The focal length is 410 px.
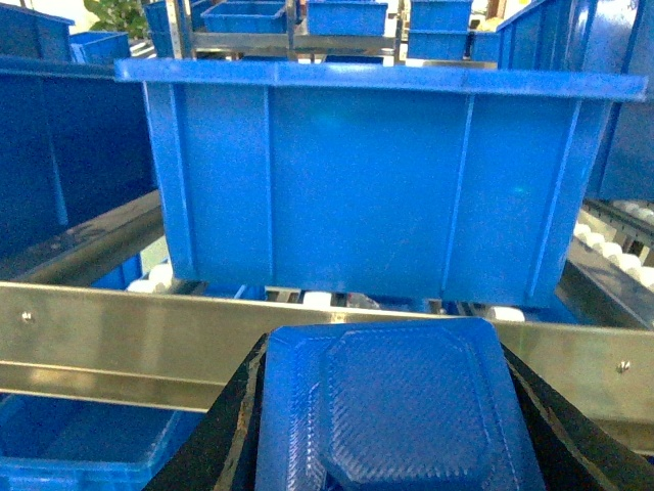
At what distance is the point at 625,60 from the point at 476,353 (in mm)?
740

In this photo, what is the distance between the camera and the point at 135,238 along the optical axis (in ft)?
1.466

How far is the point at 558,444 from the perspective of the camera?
0.067 m

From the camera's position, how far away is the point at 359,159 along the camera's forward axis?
29.0cm

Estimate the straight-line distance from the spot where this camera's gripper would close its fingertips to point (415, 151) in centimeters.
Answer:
21.2

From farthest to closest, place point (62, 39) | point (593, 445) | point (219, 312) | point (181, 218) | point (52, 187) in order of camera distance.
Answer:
point (62, 39)
point (52, 187)
point (181, 218)
point (219, 312)
point (593, 445)

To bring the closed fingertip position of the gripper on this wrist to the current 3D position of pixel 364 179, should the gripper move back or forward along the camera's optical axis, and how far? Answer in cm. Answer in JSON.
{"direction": "forward", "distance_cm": 19.5}

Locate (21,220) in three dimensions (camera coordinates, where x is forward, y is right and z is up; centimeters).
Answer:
(38.0, -28.9, 3.3)

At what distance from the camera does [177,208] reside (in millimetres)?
319

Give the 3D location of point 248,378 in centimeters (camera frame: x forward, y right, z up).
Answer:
(7.3, -1.5, -2.2)

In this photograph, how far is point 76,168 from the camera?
1.427 feet

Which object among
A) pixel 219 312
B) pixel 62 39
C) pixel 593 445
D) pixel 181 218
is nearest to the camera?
pixel 593 445

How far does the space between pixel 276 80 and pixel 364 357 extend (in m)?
0.242

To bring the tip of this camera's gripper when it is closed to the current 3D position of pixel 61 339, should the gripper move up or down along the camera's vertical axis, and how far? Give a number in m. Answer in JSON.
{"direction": "down", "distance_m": 0.039}

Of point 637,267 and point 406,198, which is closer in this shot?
point 406,198

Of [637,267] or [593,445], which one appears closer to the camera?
[593,445]

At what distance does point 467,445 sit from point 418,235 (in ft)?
0.821

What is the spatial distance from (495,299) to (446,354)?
27.1 centimetres

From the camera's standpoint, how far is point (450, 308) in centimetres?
35.3

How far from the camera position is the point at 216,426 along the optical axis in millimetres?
65

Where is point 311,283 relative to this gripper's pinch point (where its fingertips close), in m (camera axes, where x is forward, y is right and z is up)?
(0.235, -0.029, 0.001)

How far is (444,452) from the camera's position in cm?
6.4

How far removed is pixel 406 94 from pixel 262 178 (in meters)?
0.116

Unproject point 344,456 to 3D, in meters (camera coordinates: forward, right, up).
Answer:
(0.064, 0.001, -0.031)

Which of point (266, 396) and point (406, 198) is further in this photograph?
point (406, 198)

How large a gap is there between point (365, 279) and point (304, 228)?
0.207 ft

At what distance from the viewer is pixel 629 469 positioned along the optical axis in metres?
0.060
